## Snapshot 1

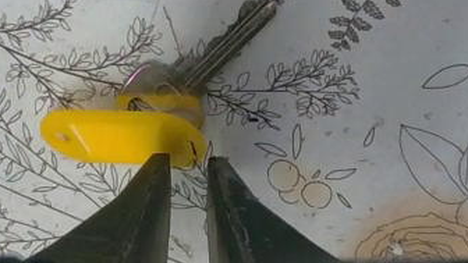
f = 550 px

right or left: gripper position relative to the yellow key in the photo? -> Right.
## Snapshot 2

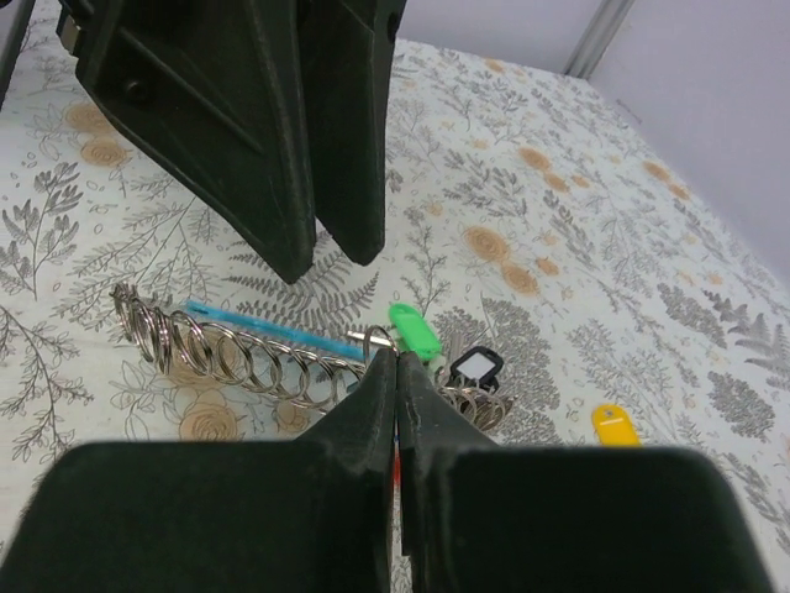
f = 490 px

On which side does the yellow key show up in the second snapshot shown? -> Right.
